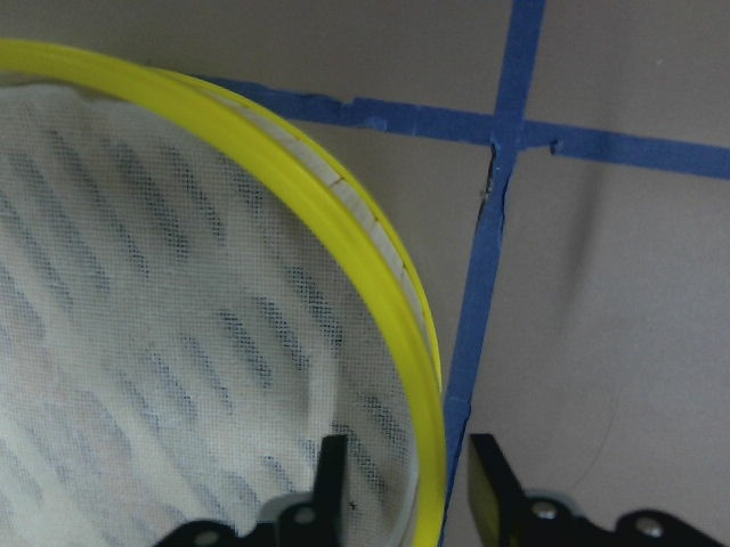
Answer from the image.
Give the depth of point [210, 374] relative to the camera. 17.2 cm
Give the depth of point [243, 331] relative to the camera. 16.7 cm
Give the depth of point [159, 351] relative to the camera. 17.1 cm
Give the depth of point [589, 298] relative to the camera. 18.3 cm
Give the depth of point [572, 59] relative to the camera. 16.5 cm
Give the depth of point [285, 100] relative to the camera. 17.3 cm
